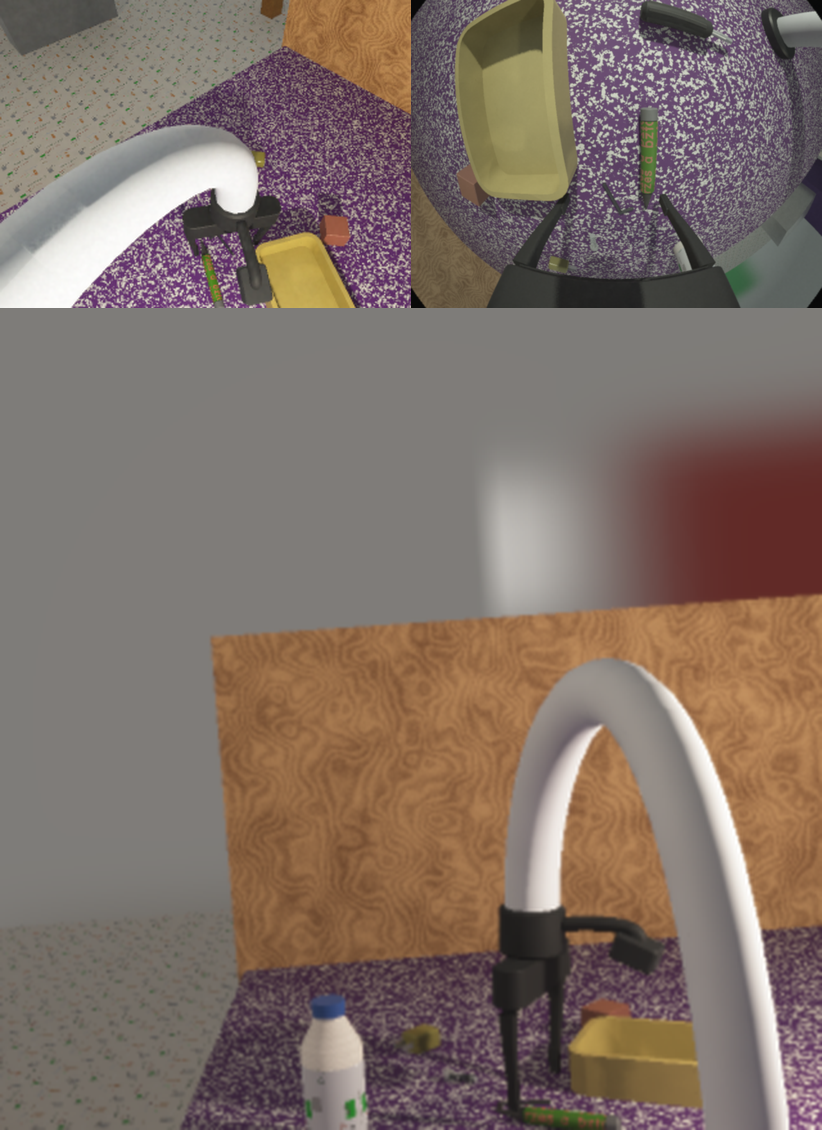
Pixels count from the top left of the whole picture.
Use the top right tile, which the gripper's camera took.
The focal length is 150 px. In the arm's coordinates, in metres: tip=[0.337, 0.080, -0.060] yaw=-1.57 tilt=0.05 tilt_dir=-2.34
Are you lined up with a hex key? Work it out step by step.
Hex key: pixel (615, 201)
Spot straight below the gripper: (614, 189)
Gap right in the image ≈ 0.000 m
Gap up in the image ≈ -0.014 m
Image right, in the arm's axes = (cos(yaw), sin(yaw)) = (cos(-1.57), sin(-1.57)) = (0.001, -1.000)
Image up, in the arm's axes = (-sin(yaw), cos(yaw)) = (1.000, 0.001)
Move = gap right × image right + gap up × image up = 0.000 × (0.001, -1.000) + (-0.014) × (1.000, 0.001) = (-0.014, 0.000) m
Goal = tip + move = (0.337, 0.080) + (-0.014, 0.000) = (0.323, 0.080) m
Distance to move = √((-0.014)² + 0.000²) = 0.014 m
Lined up (within 0.02 m)? 0.014 < 0.02, so yes
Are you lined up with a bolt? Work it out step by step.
Bolt: pixel (594, 244)
Spot straight below the gripper: (614, 189)
Gap right in the image ≈ -0.030 m
Gap up in the image ≈ -0.095 m
Image right, in the arm's axes = (cos(yaw), sin(yaw)) = (cos(-1.57), sin(-1.57)) = (0.001, -1.000)
Image up, in the arm's axes = (-sin(yaw), cos(yaw)) = (1.000, 0.001)
Move = gap right × image right + gap up × image up = -0.030 × (0.001, -1.000) + (-0.095) × (1.000, 0.001) = (-0.095, 0.030) m
Goal = tip + move = (0.337, 0.080) + (-0.095, 0.030) = (0.242, 0.110) m
Distance to move = √((-0.095)² + 0.030²) = 0.100 m
Lined up (within 0.02 m)? 0.100 ≥ 0.02, so no
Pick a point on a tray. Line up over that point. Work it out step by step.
Tray: pixel (517, 100)
Spot straight below the gripper: (614, 189)
Gap right in the image ≈ -0.100 m
Gap up in the image ≈ 0.102 m
Image right, in the arm's axes = (cos(yaw), sin(yaw)) = (cos(-1.57), sin(-1.57)) = (0.001, -1.000)
Image up, in the arm's axes = (-sin(yaw), cos(yaw)) = (1.000, 0.001)
Move = gap right × image right + gap up × image up = -0.100 × (0.001, -1.000) + 0.102 × (1.000, 0.001) = (0.102, 0.100) m
Goal = tip + move = (0.337, 0.080) + (0.102, 0.100) = (0.439, 0.180) m
Distance to move = √(0.102² + 0.100²) = 0.143 m
Lined up before moving (within 0.02 m)? 0.143 ≥ 0.02, so no
